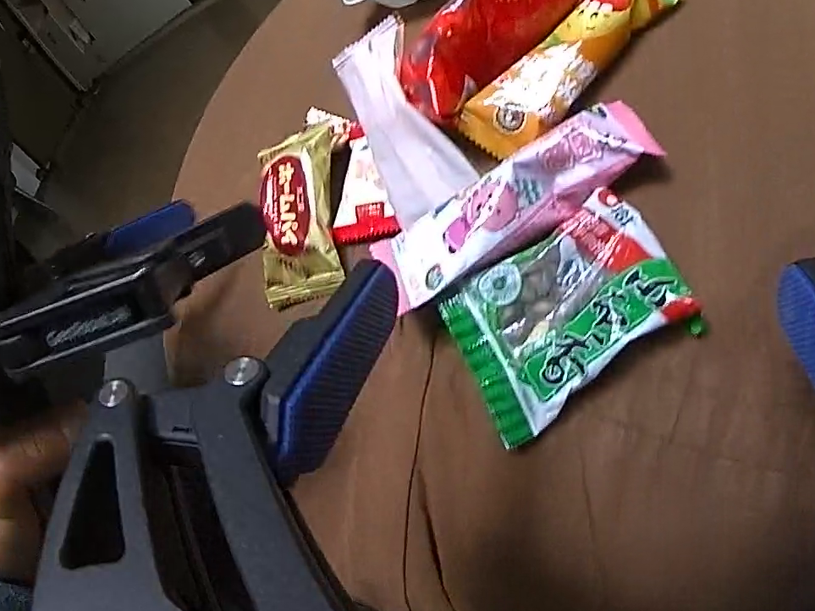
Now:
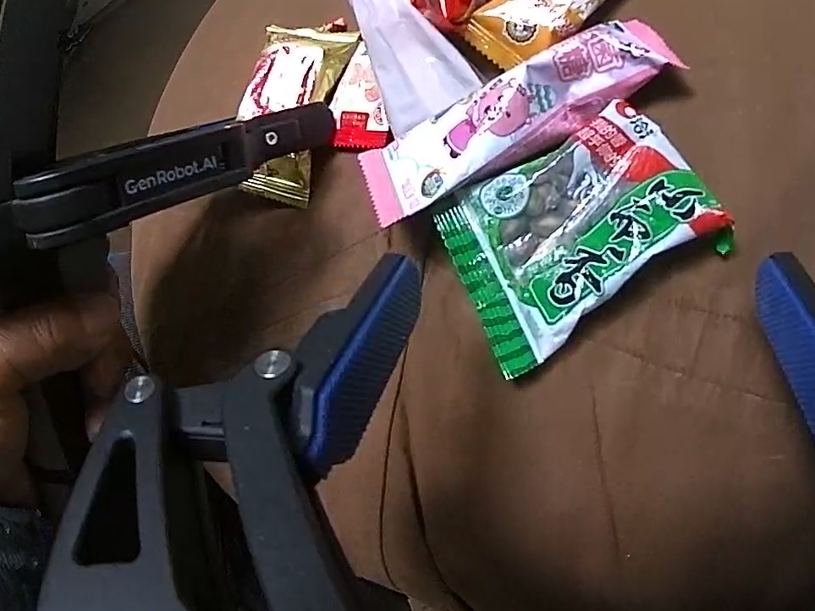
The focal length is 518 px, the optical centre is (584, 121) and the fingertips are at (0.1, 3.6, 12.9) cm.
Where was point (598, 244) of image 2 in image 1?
[582, 330]
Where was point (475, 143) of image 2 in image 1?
[470, 239]
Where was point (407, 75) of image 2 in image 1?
[407, 168]
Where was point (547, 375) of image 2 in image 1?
[543, 444]
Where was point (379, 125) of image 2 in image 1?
[393, 212]
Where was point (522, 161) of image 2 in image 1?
[515, 251]
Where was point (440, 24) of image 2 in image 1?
[434, 119]
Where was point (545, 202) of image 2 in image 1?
[537, 288]
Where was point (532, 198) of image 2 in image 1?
[525, 286]
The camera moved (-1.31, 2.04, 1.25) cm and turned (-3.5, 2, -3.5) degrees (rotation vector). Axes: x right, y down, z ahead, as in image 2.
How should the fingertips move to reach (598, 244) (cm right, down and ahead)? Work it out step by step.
Same point in image 1: (582, 330)
Lens distortion: too large to triangulate
Depth by eye ≈ 14.3 cm
Right of the camera = (x − centre x) × depth ÷ focal length = (598 − 584) × 14.3 ÷ 518 = 0.4 cm
Down from the camera = (y − centre y) × depth ÷ focal length = (244 − 121) × 14.3 ÷ 518 = 3.4 cm
From the fingertips = (right, down, depth) − fingertips = (0.4, 3.4, 14.3) − (0.1, 3.6, 12.9) = (0.3, -0.2, 1.4) cm
Between the fingers? maybe
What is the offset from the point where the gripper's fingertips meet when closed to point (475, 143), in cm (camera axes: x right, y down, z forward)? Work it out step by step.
Same point in image 1: (470, 239)
Lens distortion: small
Corrected for the turn = (470, 239) rotated by (3.5, -2, 3.5) degrees = (446, 199)
Parallax in y = 199 − 143 = 56 px
Pixels from centre = 199 − 121 = 78 px
Depth = (focal length × move down − pixels from centre × move ahead) ÷ parallax = (518 × 2.04 − 78 × 1.25) ÷ 56 = (1056.72 − 97.5) ÷ 56 = 959.22 ÷ 56 = 17.1 cm
Right of the camera = (x − centre x) × depth ÷ focal length = (475 − 584) × 17.1 ÷ 518 = -3.6 cm
Down from the camera = (y − centre y) × depth ÷ focal length = (143 − 121) × 17.1 ÷ 518 = 0.7 cm
From the fingertips = (right, down, depth) − fingertips = (-3.6, 0.7, 17.1) − (0.1, 3.6, 12.9) = (-3.7, -2.9, 4.2) cm
Between the fingers? no
